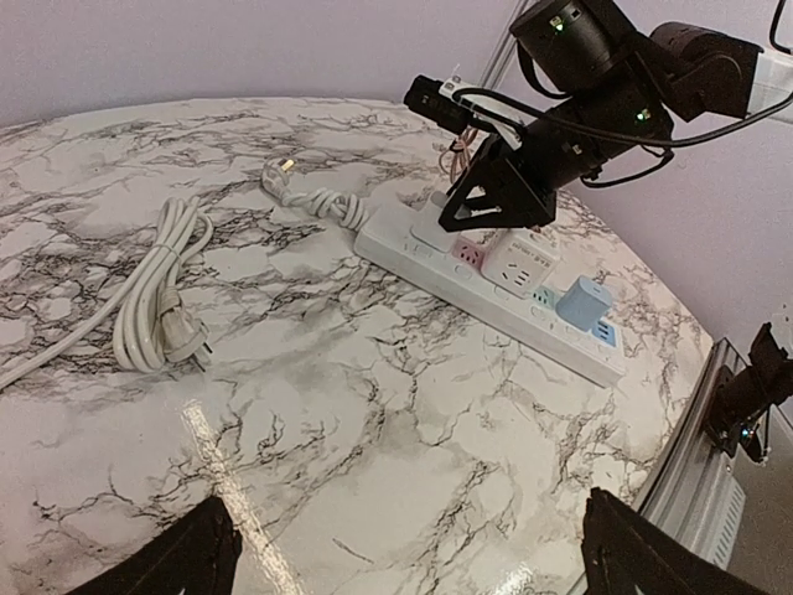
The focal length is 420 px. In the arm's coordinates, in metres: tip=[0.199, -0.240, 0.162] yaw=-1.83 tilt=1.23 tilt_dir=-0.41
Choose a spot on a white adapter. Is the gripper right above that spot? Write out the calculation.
White adapter: pixel (524, 257)
Spot straight below the gripper: (307, 579)
Error right in the image ≈ 0.150 m
Error up in the image ≈ 0.260 m
Image right, in the arm's axes = (cos(yaw), sin(yaw)) = (cos(-1.83), sin(-1.83)) = (-0.256, -0.967)
Image up, in the arm's axes = (-sin(yaw), cos(yaw)) = (0.967, -0.256)
Move = error right × image right + error up × image up = 0.150 × (-0.256, -0.967) + 0.260 × (0.967, -0.256) = (0.213, -0.212) m
Goal = tip + move = (0.199, -0.240) + (0.213, -0.212) = (0.412, -0.452) m
Length of the move = √(0.213² + (-0.212)²) = 0.301 m
Lined up (within 0.02 m)? 0.301 ≥ 0.02, so no
